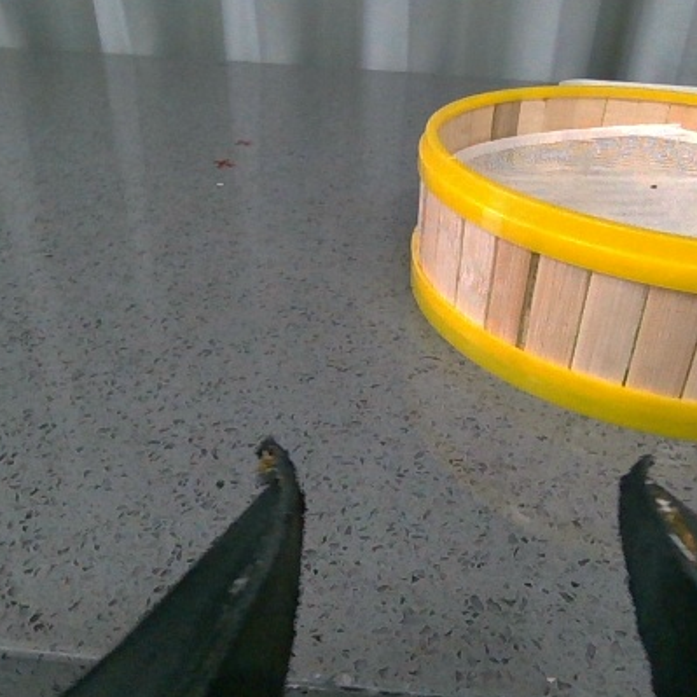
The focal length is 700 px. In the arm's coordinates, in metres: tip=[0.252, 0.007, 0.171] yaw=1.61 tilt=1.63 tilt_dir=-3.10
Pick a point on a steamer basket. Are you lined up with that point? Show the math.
Steamer basket: at (673, 339)
Going straight down, the gripper lands: below the picture
Offset right in the picture ≈ 0.077 m
Offset up in the picture ≈ 0.107 m
Picture right, in the arm's axes = (cos(yaw), sin(yaw)) = (cos(1.61), sin(1.61)) = (-0.039, 0.999)
Picture up, in the arm's axes = (-sin(yaw), cos(yaw)) = (-0.999, -0.039)
Move = offset right × picture right + offset up × picture up = 0.077 × (-0.039, 0.999) + 0.107 × (-0.999, -0.039) = (-0.110, 0.073) m
Goal = tip + move = (0.252, 0.007) + (-0.110, 0.073) = (0.142, 0.080) m
Length of the move = √((-0.110)² + 0.073²) = 0.132 m
Lined up (within 0.02 m)? 0.132 ≥ 0.02, so no
